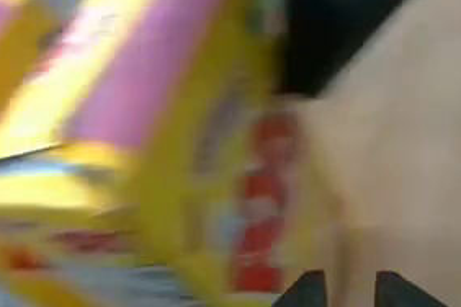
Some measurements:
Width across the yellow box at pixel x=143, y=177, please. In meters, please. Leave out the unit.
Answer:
0.078
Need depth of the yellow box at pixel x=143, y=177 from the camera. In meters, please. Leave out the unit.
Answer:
0.095
